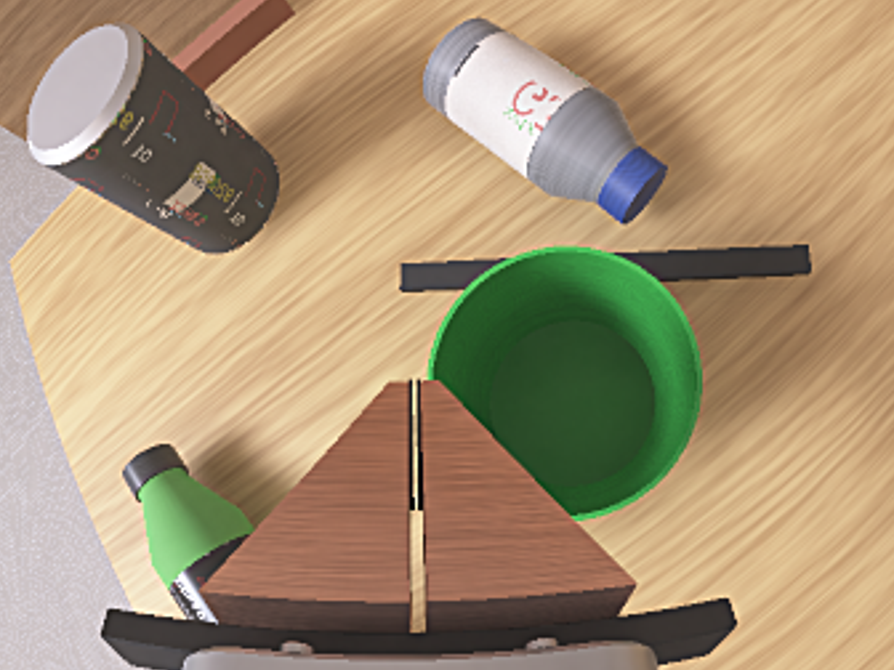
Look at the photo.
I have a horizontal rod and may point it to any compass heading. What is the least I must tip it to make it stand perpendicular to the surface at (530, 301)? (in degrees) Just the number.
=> 2
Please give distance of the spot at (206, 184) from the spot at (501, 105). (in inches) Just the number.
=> 5.1
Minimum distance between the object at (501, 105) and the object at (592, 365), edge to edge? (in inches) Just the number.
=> 1.4
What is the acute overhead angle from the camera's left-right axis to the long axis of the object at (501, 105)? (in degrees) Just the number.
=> 45
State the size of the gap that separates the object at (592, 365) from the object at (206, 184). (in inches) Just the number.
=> 5.3
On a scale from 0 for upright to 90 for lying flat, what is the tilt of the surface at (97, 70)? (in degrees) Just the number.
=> 90
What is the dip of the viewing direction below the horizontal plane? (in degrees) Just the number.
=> 73
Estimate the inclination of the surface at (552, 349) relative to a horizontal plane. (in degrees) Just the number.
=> 0
